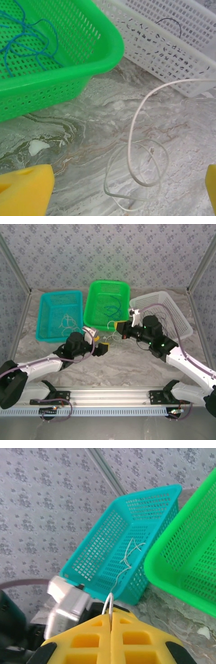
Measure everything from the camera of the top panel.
### How far vertically does the green basket located at (111, 45) sit from the gripper's forward line, in the gripper's own frame?
A) down by 4.9 centimetres
B) up by 4.9 centimetres
B

### What's the planar correction from the current tool axis to the white basket located at (178, 67)?
A) left by 8.7 centimetres and up by 0.2 centimetres
B) right by 8.7 centimetres and up by 0.2 centimetres
B

### What lateral offset do the fingertips have to make up to be aligned with the green basket located at (111, 45)?
A) left by 2.1 centimetres
B) right by 2.1 centimetres
A

### How far ahead along the tool axis is the green basket located at (111, 45) from the TCP?
A) 25.3 centimetres
B) 41.3 centimetres
C) 15.5 centimetres
D) 67.4 centimetres
C

### How far forward must the end effector still travel before its fingertips draw level with the white basket located at (178, 67)?
A) 6.4 centimetres
B) 10.0 centimetres
C) 24.3 centimetres
D) 15.6 centimetres
C

